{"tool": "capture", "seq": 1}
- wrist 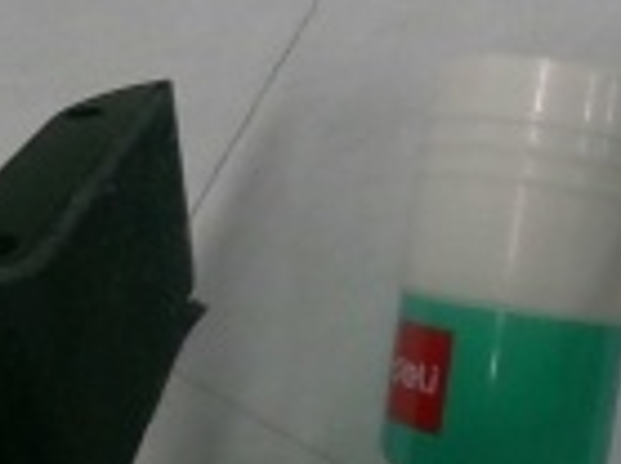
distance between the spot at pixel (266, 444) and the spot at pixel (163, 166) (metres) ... 0.040
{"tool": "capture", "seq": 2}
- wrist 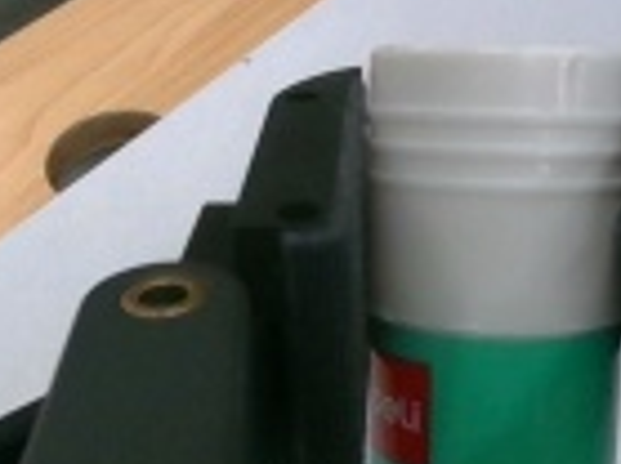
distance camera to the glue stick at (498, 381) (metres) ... 0.098
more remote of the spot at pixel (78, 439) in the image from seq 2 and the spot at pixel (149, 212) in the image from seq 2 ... spot at pixel (149, 212) in the image from seq 2
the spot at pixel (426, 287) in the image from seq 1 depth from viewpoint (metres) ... 0.098
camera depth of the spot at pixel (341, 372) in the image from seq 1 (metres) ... 0.121
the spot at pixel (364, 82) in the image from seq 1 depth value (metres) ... 0.122
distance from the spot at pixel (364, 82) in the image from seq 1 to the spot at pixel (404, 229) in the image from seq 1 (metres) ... 0.019
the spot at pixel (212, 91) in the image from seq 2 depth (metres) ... 0.346
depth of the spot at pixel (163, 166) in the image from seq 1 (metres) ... 0.100
